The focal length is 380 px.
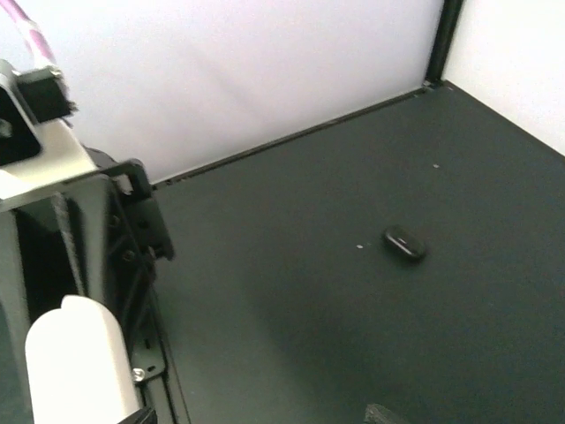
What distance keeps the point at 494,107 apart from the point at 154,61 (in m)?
0.655

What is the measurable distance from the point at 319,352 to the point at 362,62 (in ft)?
1.924

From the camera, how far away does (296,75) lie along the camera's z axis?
2.452 ft

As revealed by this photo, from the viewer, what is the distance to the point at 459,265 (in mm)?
561

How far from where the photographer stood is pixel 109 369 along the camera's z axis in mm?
130

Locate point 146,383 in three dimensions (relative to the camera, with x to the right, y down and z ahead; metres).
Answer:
(-0.172, 0.217, 0.466)

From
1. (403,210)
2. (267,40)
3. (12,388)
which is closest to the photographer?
(12,388)

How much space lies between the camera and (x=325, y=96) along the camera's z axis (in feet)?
2.673

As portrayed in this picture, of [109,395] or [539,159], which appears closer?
[109,395]

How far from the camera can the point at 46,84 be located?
6.34 inches

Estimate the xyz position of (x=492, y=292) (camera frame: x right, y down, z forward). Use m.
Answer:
(0.279, 0.108, 0.532)

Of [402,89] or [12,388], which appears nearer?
[12,388]

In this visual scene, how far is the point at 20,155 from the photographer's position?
6.59 inches

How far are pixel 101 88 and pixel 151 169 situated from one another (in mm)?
188

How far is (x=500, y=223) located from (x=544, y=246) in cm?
6.2

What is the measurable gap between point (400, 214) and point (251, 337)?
307 millimetres

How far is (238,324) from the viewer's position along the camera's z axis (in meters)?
0.515

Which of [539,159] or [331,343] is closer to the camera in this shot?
[331,343]

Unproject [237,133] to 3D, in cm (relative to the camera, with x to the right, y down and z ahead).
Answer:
(-9.4, -15.9, 77.6)

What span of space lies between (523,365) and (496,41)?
57.2 centimetres

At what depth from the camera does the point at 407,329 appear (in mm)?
503

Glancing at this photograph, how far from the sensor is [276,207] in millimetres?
649

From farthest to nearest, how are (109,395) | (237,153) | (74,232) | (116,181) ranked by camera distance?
1. (237,153)
2. (116,181)
3. (74,232)
4. (109,395)
